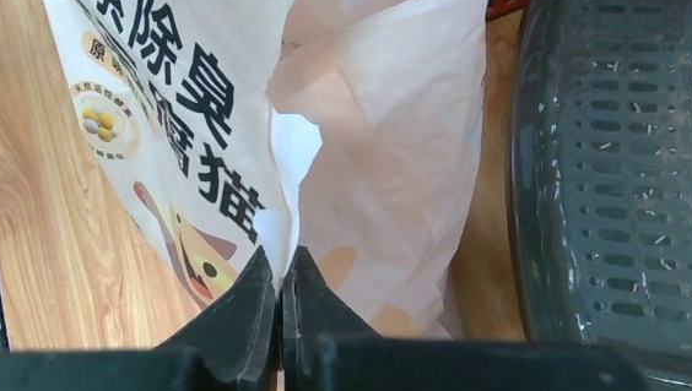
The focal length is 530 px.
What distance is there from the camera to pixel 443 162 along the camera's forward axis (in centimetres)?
16.0

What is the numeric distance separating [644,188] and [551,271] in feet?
0.177

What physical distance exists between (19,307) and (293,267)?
11.88 inches

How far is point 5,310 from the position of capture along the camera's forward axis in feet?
1.087

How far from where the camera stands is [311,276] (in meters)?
0.117

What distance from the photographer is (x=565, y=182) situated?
0.240 m

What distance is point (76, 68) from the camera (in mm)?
208

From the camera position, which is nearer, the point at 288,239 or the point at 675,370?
the point at 288,239

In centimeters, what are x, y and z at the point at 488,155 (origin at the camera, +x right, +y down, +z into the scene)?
(8.3, -2.4, 32.7)

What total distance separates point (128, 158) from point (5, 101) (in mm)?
238

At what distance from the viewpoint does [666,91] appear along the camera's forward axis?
252mm

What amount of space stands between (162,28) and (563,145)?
0.181 m

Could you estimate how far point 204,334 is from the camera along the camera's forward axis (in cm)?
8.4

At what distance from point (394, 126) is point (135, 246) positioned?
0.251m

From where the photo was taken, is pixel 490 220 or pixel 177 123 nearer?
pixel 177 123

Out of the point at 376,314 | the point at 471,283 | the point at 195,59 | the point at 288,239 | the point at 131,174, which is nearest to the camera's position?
the point at 288,239

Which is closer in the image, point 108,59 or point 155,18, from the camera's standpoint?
point 155,18

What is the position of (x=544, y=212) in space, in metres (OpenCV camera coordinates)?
(0.085, 0.007, 0.240)

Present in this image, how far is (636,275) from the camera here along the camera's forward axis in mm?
227

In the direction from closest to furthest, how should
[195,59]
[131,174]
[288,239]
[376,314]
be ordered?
[288,239] < [195,59] < [376,314] < [131,174]

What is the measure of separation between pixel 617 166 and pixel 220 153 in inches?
7.04

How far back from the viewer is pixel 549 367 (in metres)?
0.036

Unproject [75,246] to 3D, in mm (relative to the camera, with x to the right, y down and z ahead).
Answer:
(-185, 35, 340)
